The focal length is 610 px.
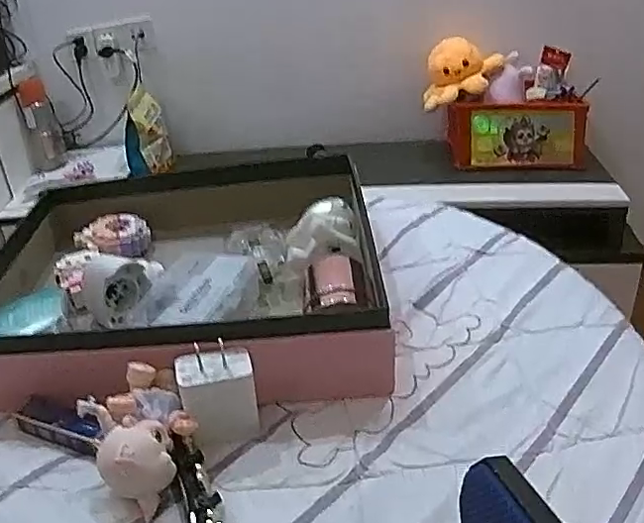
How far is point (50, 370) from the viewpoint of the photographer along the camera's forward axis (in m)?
0.332

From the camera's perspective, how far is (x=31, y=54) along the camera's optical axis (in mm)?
1508

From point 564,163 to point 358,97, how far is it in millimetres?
545

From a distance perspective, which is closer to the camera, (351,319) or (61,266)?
(351,319)

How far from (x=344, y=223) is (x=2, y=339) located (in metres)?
0.242

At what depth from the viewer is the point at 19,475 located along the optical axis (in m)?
0.300

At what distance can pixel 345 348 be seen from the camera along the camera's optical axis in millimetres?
333

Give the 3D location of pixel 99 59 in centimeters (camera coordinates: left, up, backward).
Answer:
(57.7, 55.1, -150.3)

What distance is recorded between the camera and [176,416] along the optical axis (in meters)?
0.303

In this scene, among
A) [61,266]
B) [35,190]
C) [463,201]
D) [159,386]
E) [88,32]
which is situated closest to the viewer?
[159,386]

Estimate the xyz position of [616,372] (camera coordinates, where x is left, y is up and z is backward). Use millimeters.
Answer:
(-184, -64, -341)

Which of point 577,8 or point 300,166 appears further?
point 577,8

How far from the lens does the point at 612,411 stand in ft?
1.035

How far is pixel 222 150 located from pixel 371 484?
56.33 inches

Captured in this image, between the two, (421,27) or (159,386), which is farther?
(421,27)

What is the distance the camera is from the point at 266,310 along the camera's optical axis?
404 mm

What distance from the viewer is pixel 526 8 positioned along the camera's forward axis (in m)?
1.392

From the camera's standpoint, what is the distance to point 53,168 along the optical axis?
4.994 feet

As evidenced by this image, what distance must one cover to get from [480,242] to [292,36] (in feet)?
3.759

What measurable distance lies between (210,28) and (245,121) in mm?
266

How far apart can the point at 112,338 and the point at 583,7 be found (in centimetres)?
149.0

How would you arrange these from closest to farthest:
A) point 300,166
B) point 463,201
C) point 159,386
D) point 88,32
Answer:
point 159,386 < point 300,166 < point 463,201 < point 88,32

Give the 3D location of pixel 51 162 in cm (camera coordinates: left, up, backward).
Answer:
(72.3, 27.5, -152.5)
